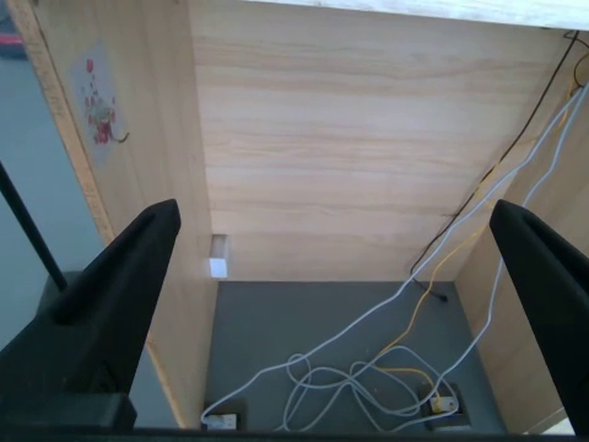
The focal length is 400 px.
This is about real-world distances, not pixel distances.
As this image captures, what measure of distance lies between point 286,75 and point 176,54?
0.240 metres

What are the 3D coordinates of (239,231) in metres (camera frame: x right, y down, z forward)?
(-0.139, 0.030, 1.084)

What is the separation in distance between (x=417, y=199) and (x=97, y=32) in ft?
2.802

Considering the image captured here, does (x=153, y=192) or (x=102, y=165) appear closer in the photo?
(x=102, y=165)

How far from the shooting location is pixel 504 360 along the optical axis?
3.398ft

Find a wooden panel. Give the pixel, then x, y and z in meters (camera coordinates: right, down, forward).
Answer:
(334, 146), at (0.089, -0.161, 0.914)

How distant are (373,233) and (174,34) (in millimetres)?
715

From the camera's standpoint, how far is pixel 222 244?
1.055 m

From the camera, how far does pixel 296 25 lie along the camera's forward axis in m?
0.732

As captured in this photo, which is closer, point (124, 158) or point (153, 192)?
point (124, 158)

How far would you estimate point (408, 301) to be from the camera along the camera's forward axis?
122.4 cm

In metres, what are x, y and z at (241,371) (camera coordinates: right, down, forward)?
(-0.134, 0.384, 1.057)

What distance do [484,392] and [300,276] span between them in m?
0.586

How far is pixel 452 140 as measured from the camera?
0.921 meters

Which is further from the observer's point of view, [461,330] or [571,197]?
[461,330]

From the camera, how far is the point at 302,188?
99.5 centimetres

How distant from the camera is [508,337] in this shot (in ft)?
3.367

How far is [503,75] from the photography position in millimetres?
820
